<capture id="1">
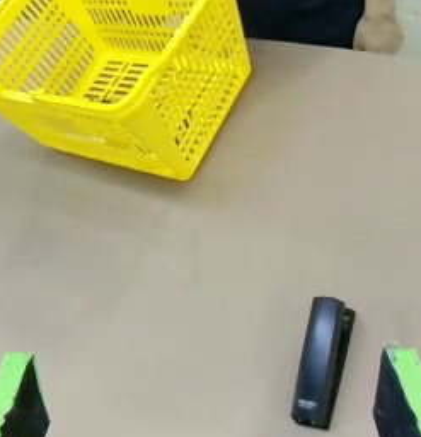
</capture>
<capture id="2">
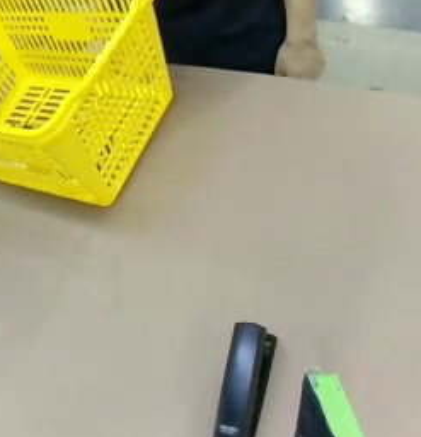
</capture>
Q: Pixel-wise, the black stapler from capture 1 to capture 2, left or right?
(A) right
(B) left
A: B
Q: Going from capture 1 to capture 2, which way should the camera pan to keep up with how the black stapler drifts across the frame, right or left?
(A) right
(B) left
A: B
